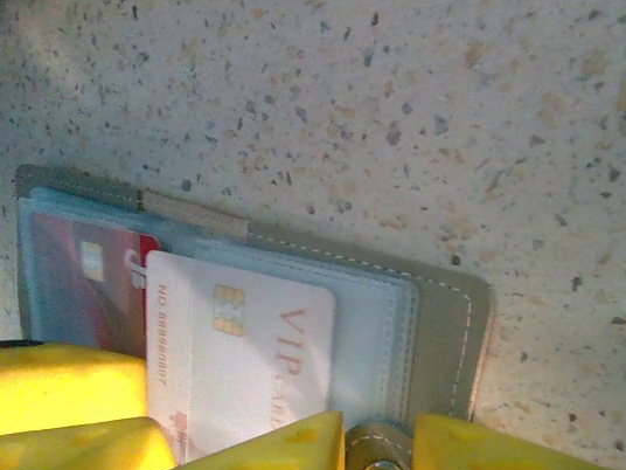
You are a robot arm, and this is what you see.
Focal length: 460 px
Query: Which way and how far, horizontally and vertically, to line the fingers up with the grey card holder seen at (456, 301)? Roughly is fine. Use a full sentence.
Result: To face the grey card holder head-on, the hand should translate 1 cm right and 3 cm up.
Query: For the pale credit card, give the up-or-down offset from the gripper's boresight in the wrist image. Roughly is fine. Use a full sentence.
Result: For the arm to point straight at the pale credit card, its up/down shift in the gripper's own frame is 1 cm up.
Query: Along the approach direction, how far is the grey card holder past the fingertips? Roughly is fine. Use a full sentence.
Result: Along the gripper's pointing direction, the grey card holder lies ahead of the fingertips by 1 cm.
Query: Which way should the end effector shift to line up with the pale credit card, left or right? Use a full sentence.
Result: Horizontally, the pale credit card is offset from the gripper to the left.
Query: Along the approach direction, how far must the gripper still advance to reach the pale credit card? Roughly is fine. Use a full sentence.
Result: The remaining forward travel before the fingers are even with the pale credit card is 2 cm.
